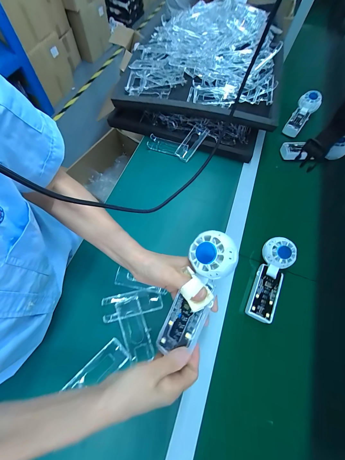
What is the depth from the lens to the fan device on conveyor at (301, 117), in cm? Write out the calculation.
Edges: (318, 91), (284, 135)
Real span across the line of sight ~ 16.7 cm
Apparent span = sqrt((318 - 284)**2 + (135 - 91)**2) = 56 px
Focal length ~ 200 px
Distance = focal length * real span / apparent span = 200 * 16.7 / 56 = 59.6 cm
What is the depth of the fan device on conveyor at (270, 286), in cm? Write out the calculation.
Edges: (285, 237), (254, 319)
Real span across the line of sight ~ 17.3 cm
Apparent span = sqrt((285 - 254)**2 + (319 - 237)**2) = 88 px
Distance = focal length * real span / apparent span = 200 * 17.3 / 88 = 39.3 cm
